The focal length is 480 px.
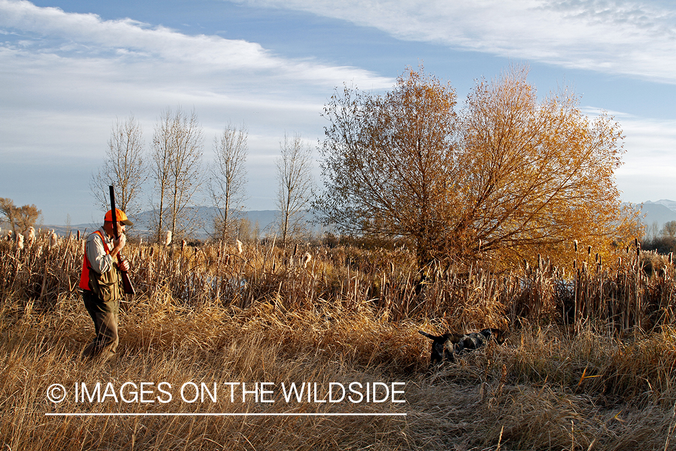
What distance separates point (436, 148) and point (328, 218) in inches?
179

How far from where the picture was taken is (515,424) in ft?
13.1

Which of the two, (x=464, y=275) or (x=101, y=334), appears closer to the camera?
(x=101, y=334)

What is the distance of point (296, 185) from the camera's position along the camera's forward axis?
3694cm

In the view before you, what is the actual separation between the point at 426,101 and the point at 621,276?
31.7 ft

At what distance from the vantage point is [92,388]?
14.1ft

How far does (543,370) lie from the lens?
504 cm

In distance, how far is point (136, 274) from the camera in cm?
807

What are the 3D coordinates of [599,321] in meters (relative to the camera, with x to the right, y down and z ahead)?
(4.15, 1.52, 7.71)

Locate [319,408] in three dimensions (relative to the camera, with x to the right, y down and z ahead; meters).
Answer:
(-0.16, 1.57, 4.15)

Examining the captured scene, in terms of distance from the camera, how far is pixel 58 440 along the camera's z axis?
333 cm

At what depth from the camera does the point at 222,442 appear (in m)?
3.60

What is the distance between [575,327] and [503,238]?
9.27m

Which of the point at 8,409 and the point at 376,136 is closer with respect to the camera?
the point at 8,409

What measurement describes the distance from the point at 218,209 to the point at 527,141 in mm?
23263

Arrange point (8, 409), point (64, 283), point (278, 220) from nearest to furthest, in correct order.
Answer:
point (8, 409) < point (64, 283) < point (278, 220)

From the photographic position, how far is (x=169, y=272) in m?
8.08

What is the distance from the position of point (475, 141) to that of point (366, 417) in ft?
44.6

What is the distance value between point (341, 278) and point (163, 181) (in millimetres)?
24943

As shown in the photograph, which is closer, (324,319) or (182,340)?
(182,340)

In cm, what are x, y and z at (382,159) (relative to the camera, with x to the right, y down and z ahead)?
(153, -229, 1669)

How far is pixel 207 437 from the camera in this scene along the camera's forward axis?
3.61 m

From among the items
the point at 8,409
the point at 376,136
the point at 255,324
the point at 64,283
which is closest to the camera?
the point at 8,409
